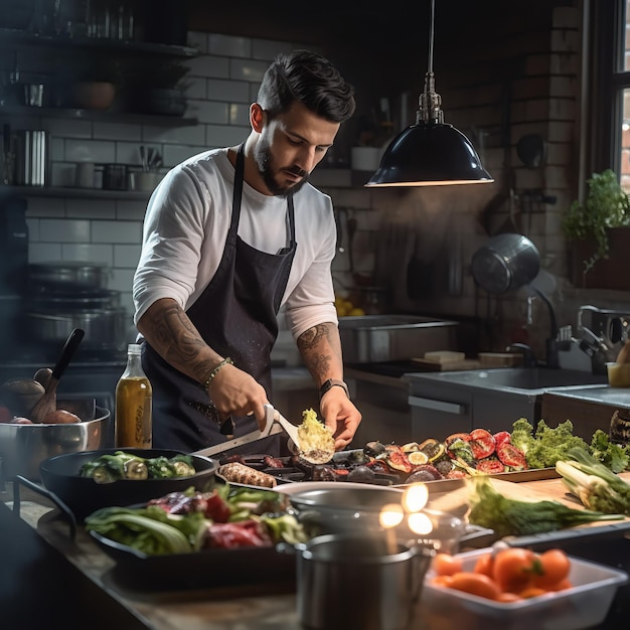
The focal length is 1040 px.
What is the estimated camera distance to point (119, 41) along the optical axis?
5.48 meters

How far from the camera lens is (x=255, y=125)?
3.27 meters

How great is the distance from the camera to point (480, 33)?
5.84m

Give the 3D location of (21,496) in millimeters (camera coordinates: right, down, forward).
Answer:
(-693, 429, 2449)

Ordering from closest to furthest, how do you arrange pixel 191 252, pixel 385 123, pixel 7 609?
pixel 7 609 → pixel 191 252 → pixel 385 123

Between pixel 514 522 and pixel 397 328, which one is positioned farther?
pixel 397 328

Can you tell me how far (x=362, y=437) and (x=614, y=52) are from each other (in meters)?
2.37

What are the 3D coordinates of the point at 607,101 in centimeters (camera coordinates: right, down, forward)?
(151, -110, 535)

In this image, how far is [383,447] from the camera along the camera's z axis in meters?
2.82

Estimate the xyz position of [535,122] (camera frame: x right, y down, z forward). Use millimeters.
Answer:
(1170, -1021, 5492)

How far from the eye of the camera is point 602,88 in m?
5.36

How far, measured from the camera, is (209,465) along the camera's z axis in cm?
228

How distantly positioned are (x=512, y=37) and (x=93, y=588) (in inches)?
178

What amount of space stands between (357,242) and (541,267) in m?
1.45

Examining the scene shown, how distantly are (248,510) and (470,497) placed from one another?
496mm

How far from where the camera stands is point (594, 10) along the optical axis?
17.5 ft

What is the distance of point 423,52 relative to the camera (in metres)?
6.28

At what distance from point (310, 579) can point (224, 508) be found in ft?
1.34

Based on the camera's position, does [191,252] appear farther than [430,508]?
Yes

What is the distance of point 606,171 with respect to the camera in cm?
510

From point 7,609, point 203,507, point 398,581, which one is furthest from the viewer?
point 7,609

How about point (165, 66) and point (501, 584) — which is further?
point (165, 66)

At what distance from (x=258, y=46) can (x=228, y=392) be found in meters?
3.92
